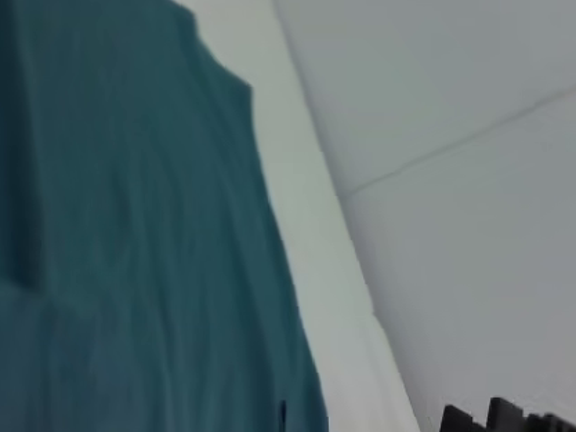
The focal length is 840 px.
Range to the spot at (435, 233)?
103.0 centimeters
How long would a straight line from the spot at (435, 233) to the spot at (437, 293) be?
7.5 centimeters
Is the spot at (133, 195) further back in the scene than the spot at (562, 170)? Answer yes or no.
No
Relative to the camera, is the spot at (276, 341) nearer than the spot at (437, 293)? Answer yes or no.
Yes
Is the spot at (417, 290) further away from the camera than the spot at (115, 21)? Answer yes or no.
Yes
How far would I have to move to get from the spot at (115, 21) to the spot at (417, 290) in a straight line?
56.3 centimeters
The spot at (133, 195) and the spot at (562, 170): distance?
65.3 centimeters
